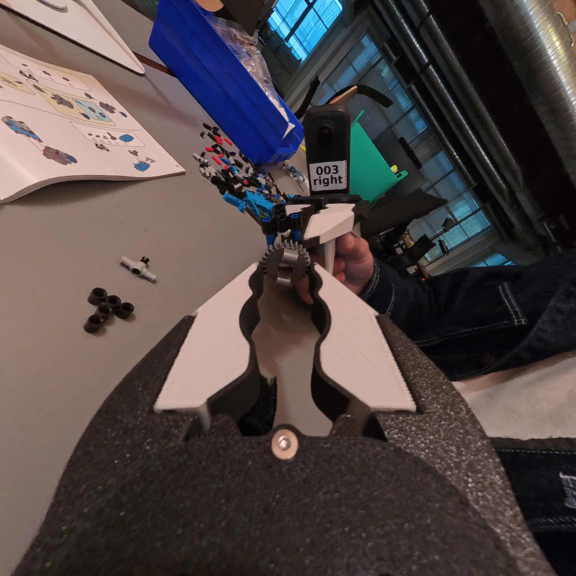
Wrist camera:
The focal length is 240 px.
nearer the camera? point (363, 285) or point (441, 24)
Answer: Point (363, 285)
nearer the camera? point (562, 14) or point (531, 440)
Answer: Point (531, 440)
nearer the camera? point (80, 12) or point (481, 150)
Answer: Point (80, 12)
